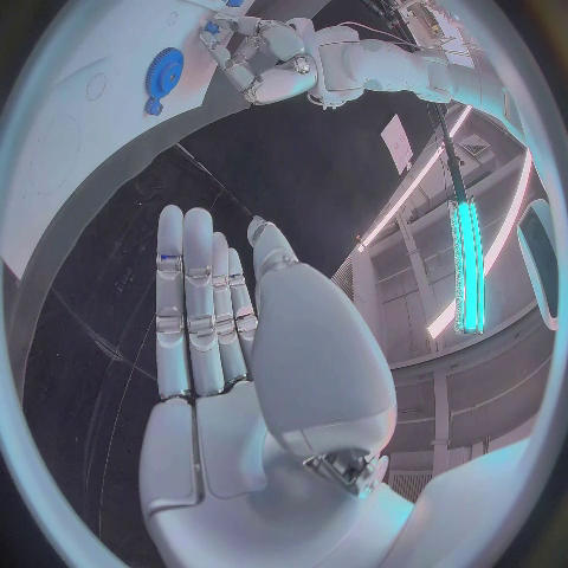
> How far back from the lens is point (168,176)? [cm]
62.2 cm
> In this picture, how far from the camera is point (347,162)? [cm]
78.0 cm
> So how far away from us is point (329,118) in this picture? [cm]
65.2 cm
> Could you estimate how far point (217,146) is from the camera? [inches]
26.3 in
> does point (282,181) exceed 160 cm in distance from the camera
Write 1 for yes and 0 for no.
0
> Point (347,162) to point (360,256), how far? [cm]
187.8 cm
